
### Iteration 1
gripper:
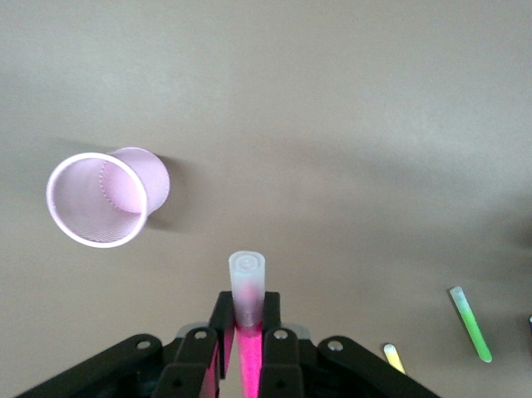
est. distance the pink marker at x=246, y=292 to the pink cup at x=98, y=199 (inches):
11.4
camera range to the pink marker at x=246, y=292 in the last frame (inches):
5.7

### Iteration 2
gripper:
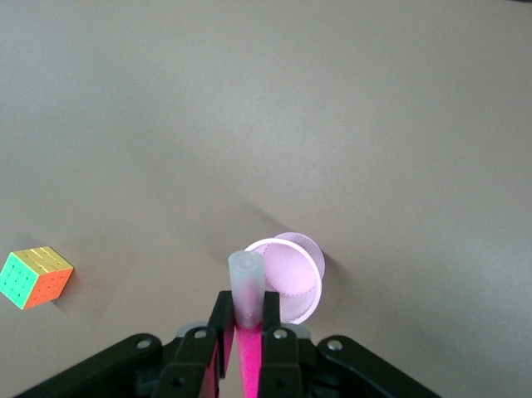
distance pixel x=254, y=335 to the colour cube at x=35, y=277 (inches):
16.7

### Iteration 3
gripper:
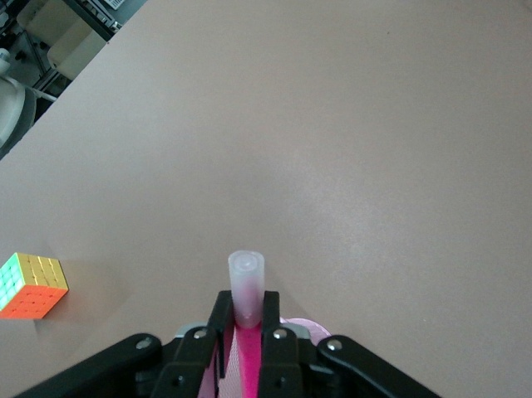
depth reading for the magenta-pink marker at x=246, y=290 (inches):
5.7

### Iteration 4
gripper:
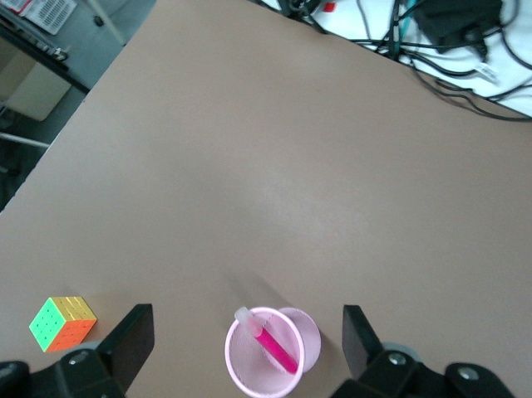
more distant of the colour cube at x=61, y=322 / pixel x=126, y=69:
pixel x=126, y=69
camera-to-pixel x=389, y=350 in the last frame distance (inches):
4.4
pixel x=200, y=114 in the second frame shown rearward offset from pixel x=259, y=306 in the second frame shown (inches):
11.3

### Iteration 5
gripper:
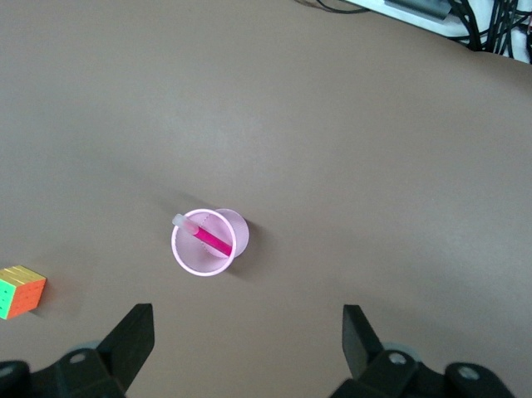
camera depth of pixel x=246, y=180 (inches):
20.2
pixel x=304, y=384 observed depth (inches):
20.0
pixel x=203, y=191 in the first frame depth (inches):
15.4
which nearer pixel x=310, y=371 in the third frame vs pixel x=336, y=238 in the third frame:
pixel x=310, y=371 in the third frame
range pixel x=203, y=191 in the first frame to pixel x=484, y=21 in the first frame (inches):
14.6
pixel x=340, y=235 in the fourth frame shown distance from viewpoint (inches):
17.0
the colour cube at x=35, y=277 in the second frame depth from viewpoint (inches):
17.3
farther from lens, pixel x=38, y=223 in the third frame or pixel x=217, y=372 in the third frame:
pixel x=38, y=223 in the third frame
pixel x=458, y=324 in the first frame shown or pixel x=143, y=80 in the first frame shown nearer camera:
pixel x=143, y=80 in the first frame shown
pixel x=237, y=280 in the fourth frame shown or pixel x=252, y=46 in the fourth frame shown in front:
pixel x=237, y=280 in the fourth frame shown
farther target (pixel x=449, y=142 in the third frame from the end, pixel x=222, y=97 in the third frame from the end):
pixel x=222, y=97 in the third frame from the end
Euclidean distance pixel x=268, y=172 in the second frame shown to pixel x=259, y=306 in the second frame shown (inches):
11.0
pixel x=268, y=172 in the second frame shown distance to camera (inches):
16.4
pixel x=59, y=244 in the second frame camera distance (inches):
19.7
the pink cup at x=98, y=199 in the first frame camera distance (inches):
14.3
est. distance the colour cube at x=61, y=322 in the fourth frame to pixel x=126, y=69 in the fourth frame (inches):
20.1
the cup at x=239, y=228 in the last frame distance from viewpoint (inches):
18.0
